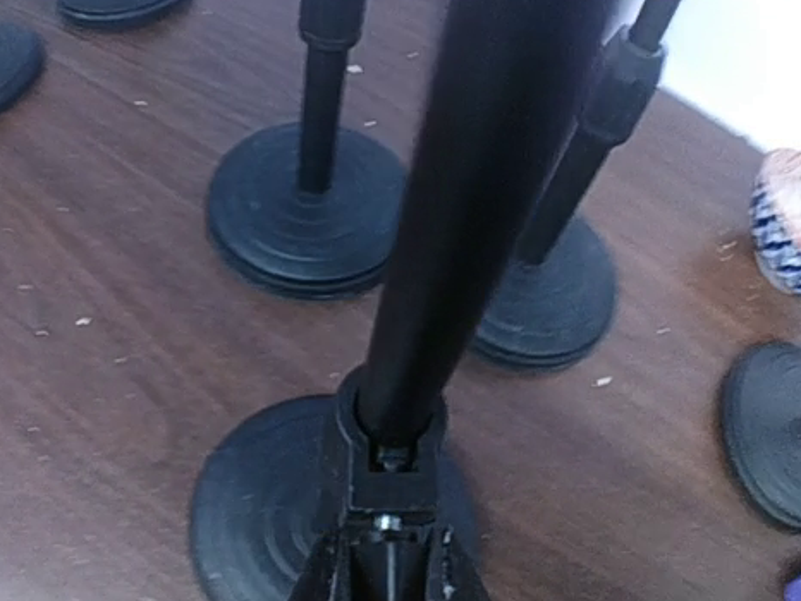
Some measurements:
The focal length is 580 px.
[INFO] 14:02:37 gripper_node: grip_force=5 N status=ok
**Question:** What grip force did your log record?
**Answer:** 5 N

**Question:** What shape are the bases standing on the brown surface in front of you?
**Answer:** round, flat discs

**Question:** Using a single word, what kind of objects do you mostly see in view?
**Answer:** stands

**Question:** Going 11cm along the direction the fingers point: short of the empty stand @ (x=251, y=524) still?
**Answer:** No

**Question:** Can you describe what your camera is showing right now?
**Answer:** A gripper is held over a brown wood-grain surface scattered with small pale bits, among several black stands, with a blue-and-white patterned object at the right edge.

